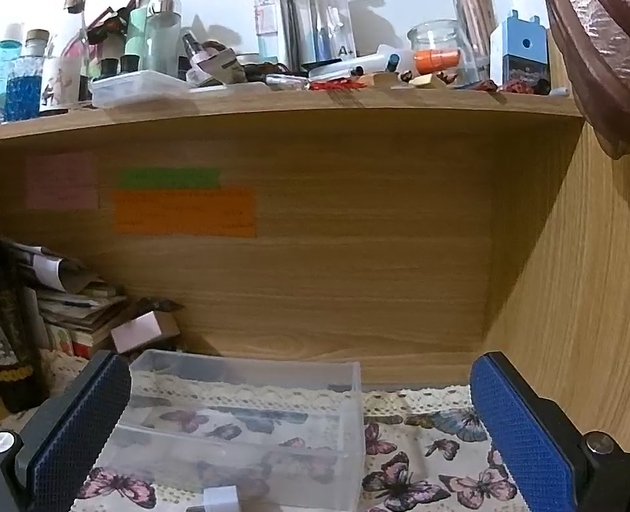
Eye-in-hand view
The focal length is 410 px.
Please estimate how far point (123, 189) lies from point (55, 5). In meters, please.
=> 0.366 meters
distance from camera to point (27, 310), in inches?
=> 16.4 inches
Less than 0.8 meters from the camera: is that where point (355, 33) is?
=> yes
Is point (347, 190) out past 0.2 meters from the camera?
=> yes
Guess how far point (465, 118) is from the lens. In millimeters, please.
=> 325 millimeters
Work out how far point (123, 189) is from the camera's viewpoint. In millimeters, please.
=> 518 millimeters
